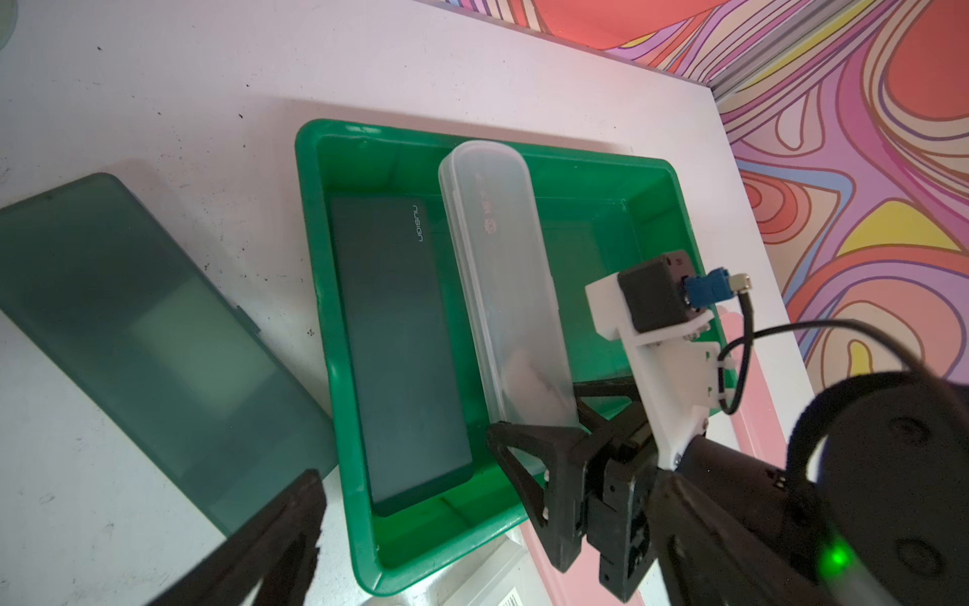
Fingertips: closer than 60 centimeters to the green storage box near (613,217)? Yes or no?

Yes.

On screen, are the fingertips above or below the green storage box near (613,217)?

Below.

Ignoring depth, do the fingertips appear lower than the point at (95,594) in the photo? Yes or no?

No.

